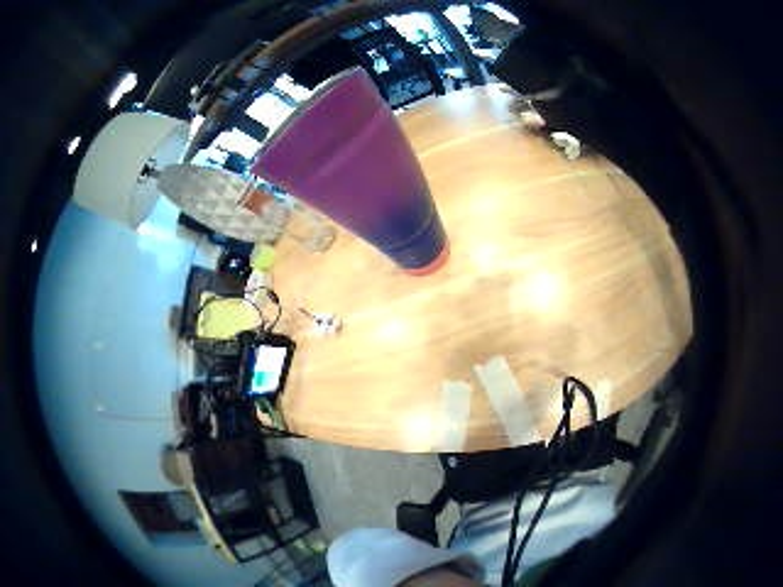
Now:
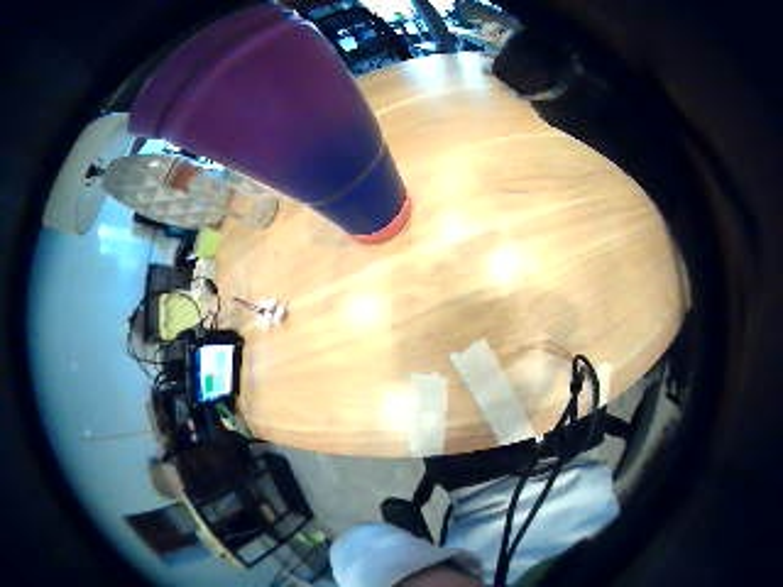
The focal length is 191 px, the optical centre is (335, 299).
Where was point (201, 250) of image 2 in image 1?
[257, 262]
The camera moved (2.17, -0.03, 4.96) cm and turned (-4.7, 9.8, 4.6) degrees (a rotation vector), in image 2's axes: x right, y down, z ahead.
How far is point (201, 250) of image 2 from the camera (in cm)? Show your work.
In image 1: (257, 262)
Lens distortion: too large to triangulate
Depth by eye ≈ 39.4 cm
